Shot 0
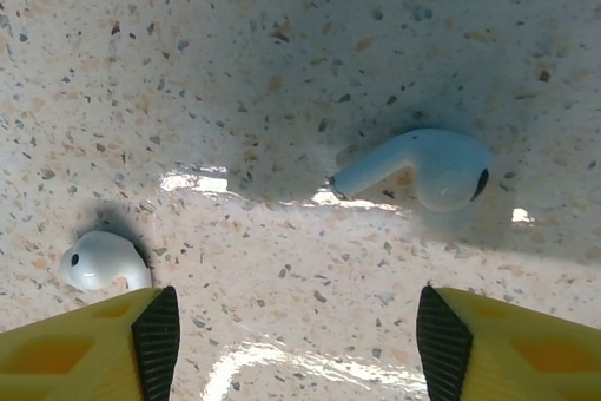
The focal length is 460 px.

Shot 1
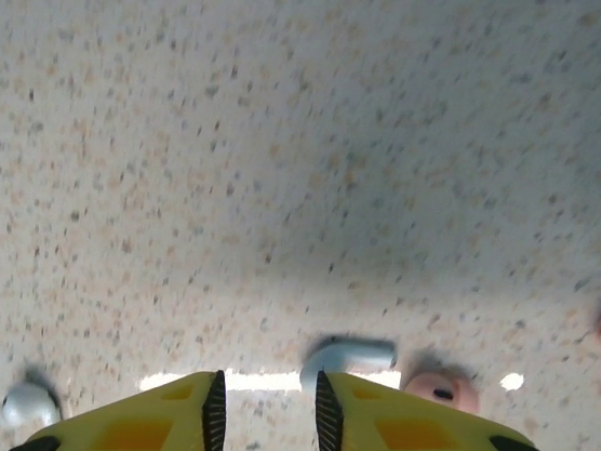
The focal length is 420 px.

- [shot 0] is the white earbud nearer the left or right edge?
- right
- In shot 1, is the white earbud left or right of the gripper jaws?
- left
